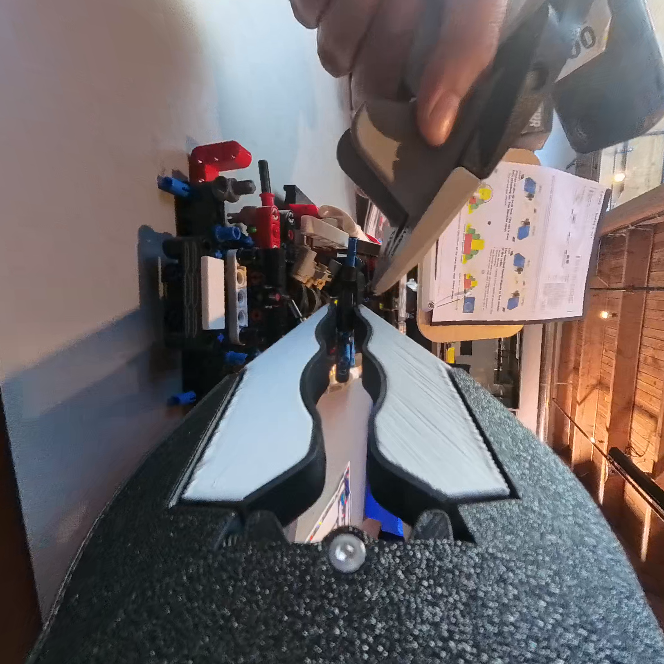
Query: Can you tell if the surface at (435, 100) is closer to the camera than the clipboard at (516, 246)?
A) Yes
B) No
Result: A
